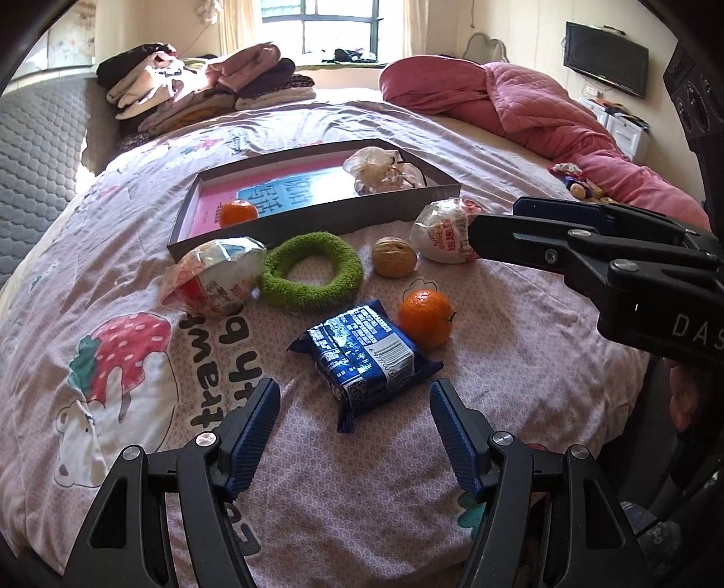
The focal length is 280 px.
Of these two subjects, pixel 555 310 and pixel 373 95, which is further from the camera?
pixel 373 95

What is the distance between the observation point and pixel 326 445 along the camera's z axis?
0.433 feet

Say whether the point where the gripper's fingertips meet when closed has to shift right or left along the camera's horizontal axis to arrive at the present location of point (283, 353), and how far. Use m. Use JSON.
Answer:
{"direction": "left", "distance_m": 0.047}

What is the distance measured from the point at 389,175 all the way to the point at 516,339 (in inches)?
8.32

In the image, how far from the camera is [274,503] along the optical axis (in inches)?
4.41

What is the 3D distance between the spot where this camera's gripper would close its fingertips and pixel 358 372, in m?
0.007

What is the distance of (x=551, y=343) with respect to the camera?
17.5 cm

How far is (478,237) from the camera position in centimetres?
10.3

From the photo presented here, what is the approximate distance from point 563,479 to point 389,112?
0.861 metres

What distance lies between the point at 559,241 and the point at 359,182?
24.6cm

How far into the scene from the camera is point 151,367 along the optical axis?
6.01 inches

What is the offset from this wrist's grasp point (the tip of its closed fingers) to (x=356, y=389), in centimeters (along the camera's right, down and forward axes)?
(-0.1, 0.4, 0.3)

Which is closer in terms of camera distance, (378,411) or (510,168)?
(378,411)

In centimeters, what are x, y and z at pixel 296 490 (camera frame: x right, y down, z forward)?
(-3.0, 9.0, 11.6)

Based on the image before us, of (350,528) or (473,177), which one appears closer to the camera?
(350,528)

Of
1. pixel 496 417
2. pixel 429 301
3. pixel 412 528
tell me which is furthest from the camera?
pixel 429 301

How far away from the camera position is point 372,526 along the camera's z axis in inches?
4.20

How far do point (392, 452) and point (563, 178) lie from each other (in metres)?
0.635

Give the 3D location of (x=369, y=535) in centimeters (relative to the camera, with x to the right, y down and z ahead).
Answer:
(0.6, 11.0, 10.4)

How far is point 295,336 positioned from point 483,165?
17.24 inches

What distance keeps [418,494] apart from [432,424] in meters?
0.039

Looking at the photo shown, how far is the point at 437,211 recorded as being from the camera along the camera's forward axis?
203 millimetres

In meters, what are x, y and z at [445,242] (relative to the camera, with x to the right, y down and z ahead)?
(0.067, -0.052, 0.203)

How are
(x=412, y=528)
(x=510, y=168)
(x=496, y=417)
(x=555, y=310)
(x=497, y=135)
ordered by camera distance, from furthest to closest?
(x=497, y=135) → (x=510, y=168) → (x=555, y=310) → (x=496, y=417) → (x=412, y=528)

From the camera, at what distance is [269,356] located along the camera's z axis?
0.172m

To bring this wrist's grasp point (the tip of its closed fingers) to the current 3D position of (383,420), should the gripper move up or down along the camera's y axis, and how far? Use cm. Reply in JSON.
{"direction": "down", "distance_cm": 2.4}

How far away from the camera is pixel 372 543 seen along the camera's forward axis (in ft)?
0.331
